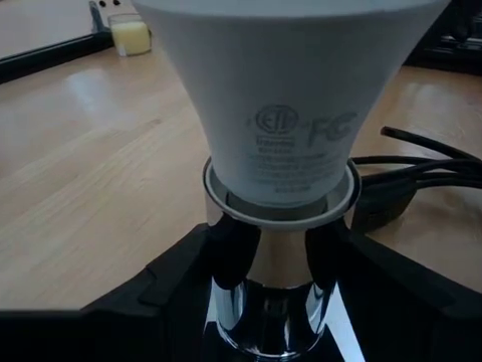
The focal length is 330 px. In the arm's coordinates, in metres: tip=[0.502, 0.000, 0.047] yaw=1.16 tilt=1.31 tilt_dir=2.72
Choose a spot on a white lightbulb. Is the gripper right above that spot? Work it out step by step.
White lightbulb: pixel (290, 91)
Spot straight below the gripper: (260, 322)
Gap right in the picture ≈ -0.006 m (as if seen from straight overhead; perspective puts the point's pixel right of the landing spot)
Gap up in the picture ≈ -0.029 m (as if seen from straight overhead; perspective puts the point's pixel above the landing spot)
Picture right, in the arm's axes = (cos(yaw), sin(yaw)) = (cos(1.16), sin(1.16)) = (0.399, 0.917)
Picture up, in the arm's axes = (-sin(yaw), cos(yaw)) = (-0.917, 0.399)
Move = gap right × picture right + gap up × picture up = -0.006 × (0.399, 0.917) + (-0.029) × (-0.917, 0.399) = (0.024, -0.017) m
New position = tip + move = (0.502, 0.000) + (0.024, -0.017) = (0.526, -0.017) m
Length of the move = √(0.024² + (-0.017)²) = 0.029 m
Lined up (within 0.02 m)? 0.029 ≥ 0.02, so no
